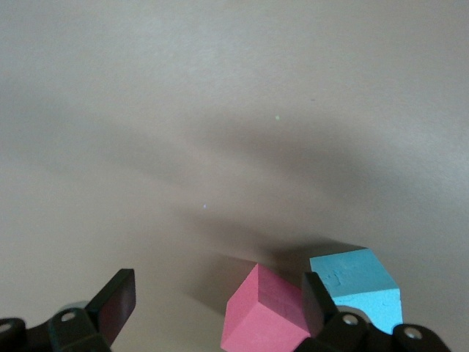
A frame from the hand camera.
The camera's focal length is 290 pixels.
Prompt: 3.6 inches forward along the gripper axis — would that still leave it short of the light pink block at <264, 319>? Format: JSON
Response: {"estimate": false}

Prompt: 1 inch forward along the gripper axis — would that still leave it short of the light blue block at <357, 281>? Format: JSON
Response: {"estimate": true}

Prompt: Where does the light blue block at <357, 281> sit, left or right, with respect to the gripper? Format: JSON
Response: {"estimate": "right"}

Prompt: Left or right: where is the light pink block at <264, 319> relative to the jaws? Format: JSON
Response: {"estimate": "right"}

